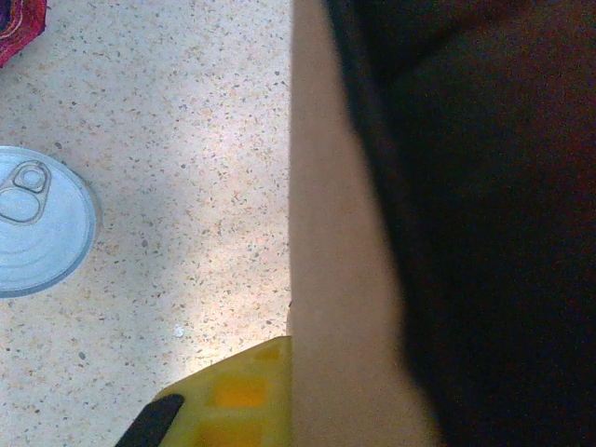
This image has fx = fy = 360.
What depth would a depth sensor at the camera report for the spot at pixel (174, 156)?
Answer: 10.5 inches
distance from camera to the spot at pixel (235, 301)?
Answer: 11.4 inches
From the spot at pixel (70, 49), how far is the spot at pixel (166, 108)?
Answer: 2.6 inches
